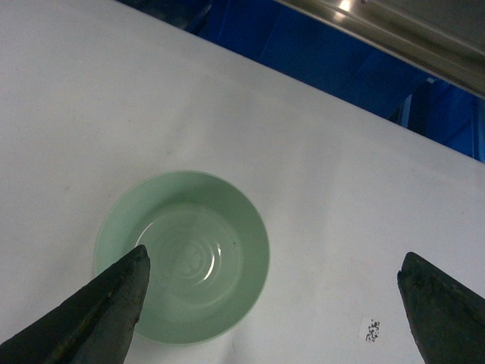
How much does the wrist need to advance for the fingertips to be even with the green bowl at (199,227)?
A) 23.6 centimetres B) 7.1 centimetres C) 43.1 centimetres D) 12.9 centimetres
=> D
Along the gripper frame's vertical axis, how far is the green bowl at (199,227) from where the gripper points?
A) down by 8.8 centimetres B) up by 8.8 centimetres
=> A
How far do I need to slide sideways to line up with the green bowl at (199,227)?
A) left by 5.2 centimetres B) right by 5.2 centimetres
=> A
